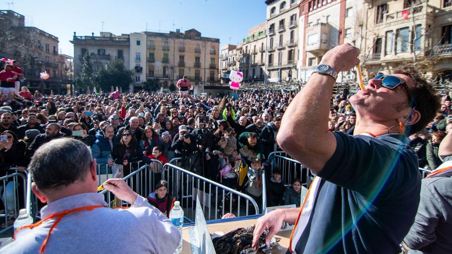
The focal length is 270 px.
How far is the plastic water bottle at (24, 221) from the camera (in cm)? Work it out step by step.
Endpoints: (13, 226), (32, 217)
Actual span ≈ 19.1 cm
Span in pixels = √((32 − 13)² + (226 − 217)²) = 21 px
Depth = focal length × actual span / span in pixels = 270 × 19.1 / 21 = 245.6 cm
